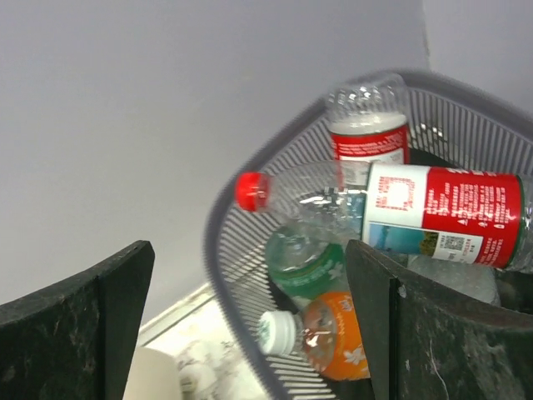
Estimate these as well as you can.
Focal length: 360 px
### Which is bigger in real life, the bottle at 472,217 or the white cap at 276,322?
The bottle.

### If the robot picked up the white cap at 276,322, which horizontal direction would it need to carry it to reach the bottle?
Right.

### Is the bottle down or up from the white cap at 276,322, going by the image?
Up.

